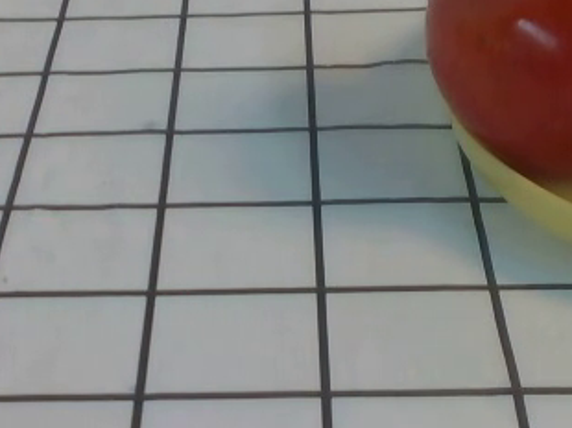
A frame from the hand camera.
In this picture, how far from the camera is the spot at (15,259)? Use m.
0.333 m

In this picture, how far from the camera is the spot at (277,244)? Use m.
0.333 m

In this picture, how far from the camera is the spot at (117,194)? Use m.
0.355 m

In this picture, how far from the camera is the spot at (462,28)? Use m.
0.315 m

In this picture, how far from the camera is the spot at (250,37)? Use m.
0.427 m

